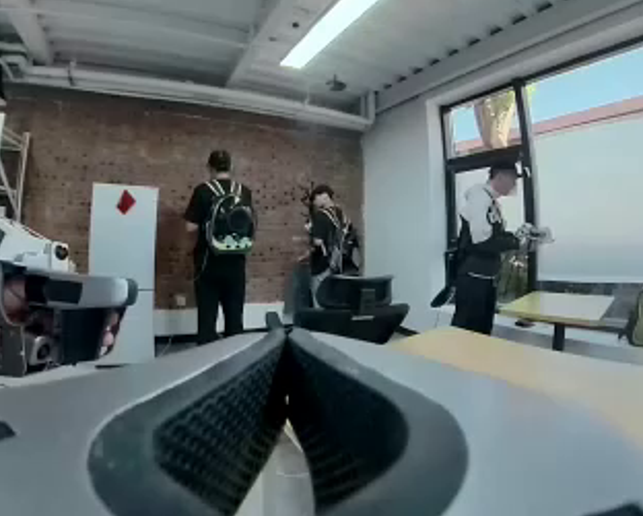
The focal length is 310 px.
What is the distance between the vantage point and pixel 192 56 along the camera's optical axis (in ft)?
8.04

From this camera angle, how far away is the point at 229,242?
2.05 m

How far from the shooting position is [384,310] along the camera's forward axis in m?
1.36

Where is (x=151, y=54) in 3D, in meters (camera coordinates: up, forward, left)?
(1.926, 2.336, 1.671)

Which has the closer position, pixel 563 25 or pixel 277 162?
pixel 563 25

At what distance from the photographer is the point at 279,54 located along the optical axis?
8.450 ft

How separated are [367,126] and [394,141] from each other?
44.5cm

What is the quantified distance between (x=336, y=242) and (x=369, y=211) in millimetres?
1362

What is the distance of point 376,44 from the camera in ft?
7.94

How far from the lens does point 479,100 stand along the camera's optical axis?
280.8 centimetres

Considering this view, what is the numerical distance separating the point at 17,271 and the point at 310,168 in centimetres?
362.9

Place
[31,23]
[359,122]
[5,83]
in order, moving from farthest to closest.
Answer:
[359,122]
[5,83]
[31,23]

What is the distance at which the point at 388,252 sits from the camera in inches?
149.39

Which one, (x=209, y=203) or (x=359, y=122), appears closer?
(x=209, y=203)

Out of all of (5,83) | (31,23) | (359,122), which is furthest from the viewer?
(359,122)

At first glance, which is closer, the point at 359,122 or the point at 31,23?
the point at 31,23

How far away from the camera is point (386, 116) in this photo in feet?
11.75

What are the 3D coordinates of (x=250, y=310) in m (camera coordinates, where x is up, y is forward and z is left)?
(-0.592, 3.434, 0.769)

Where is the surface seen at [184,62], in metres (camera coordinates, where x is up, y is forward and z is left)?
(1.935, 2.553, 1.395)

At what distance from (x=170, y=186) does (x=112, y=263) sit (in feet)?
3.42

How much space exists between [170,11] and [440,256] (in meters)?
3.45

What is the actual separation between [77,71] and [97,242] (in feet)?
4.99

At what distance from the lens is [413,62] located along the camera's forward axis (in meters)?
2.76
